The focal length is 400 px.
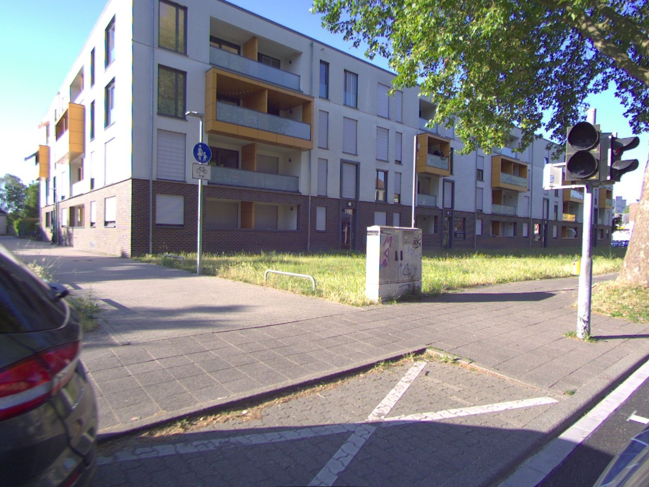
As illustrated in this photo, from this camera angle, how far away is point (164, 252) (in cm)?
1622

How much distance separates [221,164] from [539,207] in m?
37.9

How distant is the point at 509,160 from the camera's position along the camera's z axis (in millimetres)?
41243

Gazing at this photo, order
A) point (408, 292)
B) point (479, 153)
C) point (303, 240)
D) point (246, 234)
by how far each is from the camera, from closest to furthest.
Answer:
point (408, 292), point (246, 234), point (303, 240), point (479, 153)

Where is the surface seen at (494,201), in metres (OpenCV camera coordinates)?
(17.81, -4.24, 42.37)

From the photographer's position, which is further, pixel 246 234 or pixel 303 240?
pixel 303 240

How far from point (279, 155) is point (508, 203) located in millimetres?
27826

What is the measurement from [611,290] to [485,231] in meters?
30.9

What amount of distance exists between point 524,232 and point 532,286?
37758 mm

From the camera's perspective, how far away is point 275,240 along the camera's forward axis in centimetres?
2299

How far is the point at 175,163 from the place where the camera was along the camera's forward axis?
63.0ft

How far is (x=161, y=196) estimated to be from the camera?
1884cm

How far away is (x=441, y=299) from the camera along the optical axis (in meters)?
8.35

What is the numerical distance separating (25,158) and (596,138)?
4640 cm

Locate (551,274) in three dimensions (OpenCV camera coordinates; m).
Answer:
(7.98, 1.06, 14.26)

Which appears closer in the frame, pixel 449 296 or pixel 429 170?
pixel 449 296

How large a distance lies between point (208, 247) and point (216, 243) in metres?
0.46

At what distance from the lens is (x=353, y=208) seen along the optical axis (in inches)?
1106

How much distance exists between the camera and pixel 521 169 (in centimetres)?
4340

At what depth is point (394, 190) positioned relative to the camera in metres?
29.6

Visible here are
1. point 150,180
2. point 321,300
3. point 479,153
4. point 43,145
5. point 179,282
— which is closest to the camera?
point 321,300

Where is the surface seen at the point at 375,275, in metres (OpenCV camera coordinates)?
(0.99, 0.60, 7.93)

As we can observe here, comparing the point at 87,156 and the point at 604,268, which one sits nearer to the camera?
the point at 604,268
